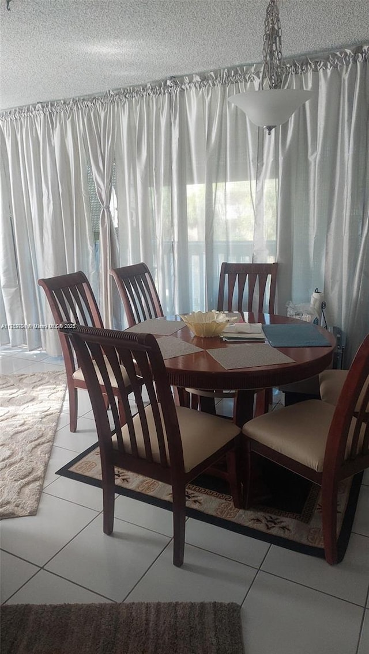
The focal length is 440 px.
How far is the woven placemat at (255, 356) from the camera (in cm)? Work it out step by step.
Opposite edges: (207, 350), (293, 361)
Actual size ~ 38.5 cm
Size in pixels = sqrt((293 - 207)**2 + (361 - 350)**2) = 87 px
Distance = focal length * actual size / size in pixels = 440 * 38.5 / 87 = 194.7 cm
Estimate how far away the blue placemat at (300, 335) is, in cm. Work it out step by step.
Opposite edges: (264, 335), (324, 334)
Actual size ~ 30.7 cm
Size in pixels = sqrt((324 - 264)**2 + (335 - 334)**2) = 60 px
Distance = focal length * actual size / size in pixels = 440 * 30.7 / 60 = 225.1 cm
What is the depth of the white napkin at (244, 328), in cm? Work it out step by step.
Opposite edges: (223, 329), (262, 329)
Actual size ~ 20.7 cm
Size in pixels = 262 - 223 = 39 px
Distance = focal length * actual size / size in pixels = 440 * 20.7 / 39 = 233.5 cm
